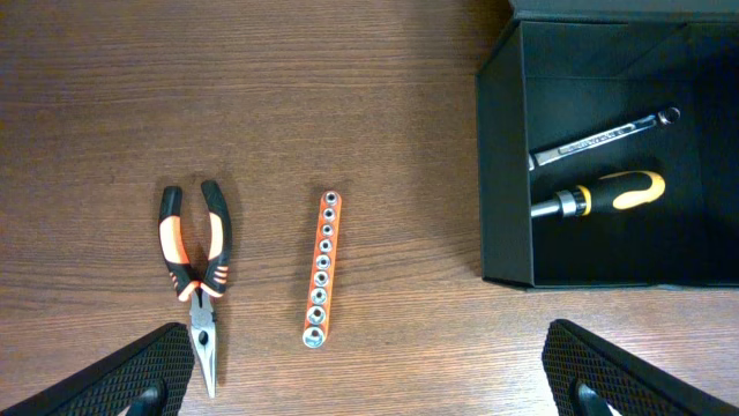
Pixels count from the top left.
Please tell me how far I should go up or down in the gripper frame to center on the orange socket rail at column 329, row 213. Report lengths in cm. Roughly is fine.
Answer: Go 6 cm down.
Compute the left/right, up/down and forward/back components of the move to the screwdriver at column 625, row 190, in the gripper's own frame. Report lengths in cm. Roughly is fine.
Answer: It's 20 cm to the right, 4 cm down and 20 cm forward.
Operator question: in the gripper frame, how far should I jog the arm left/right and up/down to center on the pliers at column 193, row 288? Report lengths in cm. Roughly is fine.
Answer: The in-plane displacement from the gripper axis to the pliers at column 193, row 288 amounts to 13 cm to the left and 11 cm down.
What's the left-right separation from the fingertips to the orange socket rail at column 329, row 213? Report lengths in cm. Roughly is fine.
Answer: From here, 3 cm to the left.
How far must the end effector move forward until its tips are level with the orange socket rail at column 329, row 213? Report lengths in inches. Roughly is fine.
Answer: Roughly 8 in.
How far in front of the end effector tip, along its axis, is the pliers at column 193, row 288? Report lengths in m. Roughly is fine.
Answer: 0.16 m more.
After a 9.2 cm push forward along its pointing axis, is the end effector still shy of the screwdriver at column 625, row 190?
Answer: yep
